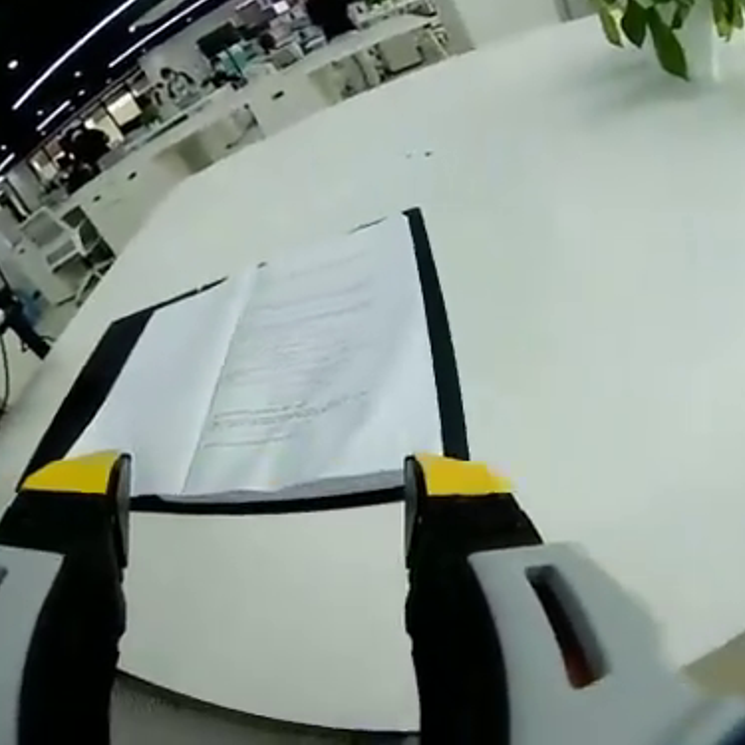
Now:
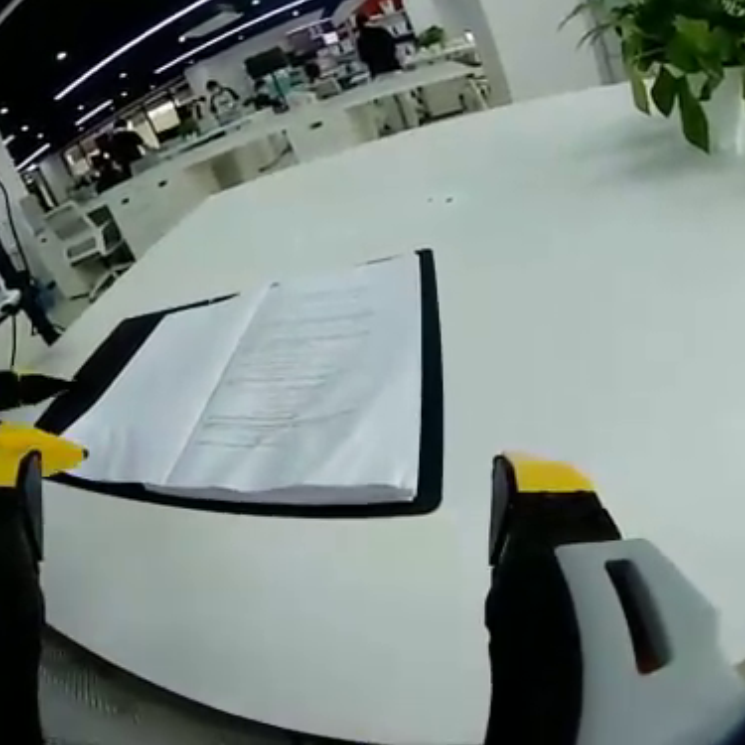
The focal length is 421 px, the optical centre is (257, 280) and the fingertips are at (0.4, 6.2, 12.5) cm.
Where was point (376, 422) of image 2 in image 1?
[392, 400]
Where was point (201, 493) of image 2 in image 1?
[220, 498]
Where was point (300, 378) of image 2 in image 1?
[305, 362]
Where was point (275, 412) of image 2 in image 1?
[283, 401]
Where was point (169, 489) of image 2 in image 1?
[188, 498]
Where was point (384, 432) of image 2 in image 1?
[402, 409]
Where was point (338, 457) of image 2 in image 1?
[359, 442]
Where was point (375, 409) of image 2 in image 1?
[388, 386]
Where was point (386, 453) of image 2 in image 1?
[408, 433]
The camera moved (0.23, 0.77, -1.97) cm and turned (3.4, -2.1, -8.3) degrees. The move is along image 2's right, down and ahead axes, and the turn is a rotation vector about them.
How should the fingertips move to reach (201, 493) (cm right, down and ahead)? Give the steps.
Match in image 1: (220, 498)
Lens distortion: large, but it has little effect on this depth
Without the rotation = (220, 498) rotated by (-3.4, 2.1, 8.3) degrees = (201, 523)
Disparity in y = 523 - 493 = 30 px
Pixels from centre = 523 - 280 = 243 px
Depth = (focal length · move down - pixels from centre · move ahead) / disparity = (421 · 0.77 - 243 · (-1.97)) / 30 = (324.17 - (-478.71)) / 30 = 802.88 / 30 = 26.8 cm
Right of the camera ≈ -4.0 cm
Down from the camera ≈ 15.1 cm
Offset = (right, down, depth) - fingertips = (-4.0, 15.1, 26.8) - (0.4, 6.2, 12.5) = (-4.4, 8.9, 14.3) cm
Between the fingers? no
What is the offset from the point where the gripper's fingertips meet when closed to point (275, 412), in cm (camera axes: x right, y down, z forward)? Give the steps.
Match in image 1: (283, 401)
Lens distortion: small
Without the rotation = (283, 401) rotated by (-3.4, 2.1, 8.3) degrees = (279, 432)
Disparity in y = 432 - 412 = 20 px
Pixels from centre = 432 - 280 = 152 px
Depth = (focal length · move down - pixels from centre · move ahead) / disparity = (421 · 0.77 - 152 · (-1.97)) / 20 = (324.17 - (-299.44)) / 20 = 623.61 / 20 = 31.2 cm
Right of the camera ≈ 1.3 cm
Down from the camera ≈ 10.1 cm
Offset = (right, down, depth) - fingertips = (1.3, 10.1, 31.2) - (0.4, 6.2, 12.5) = (0.9, 3.9, 18.7) cm
Between the fingers? no
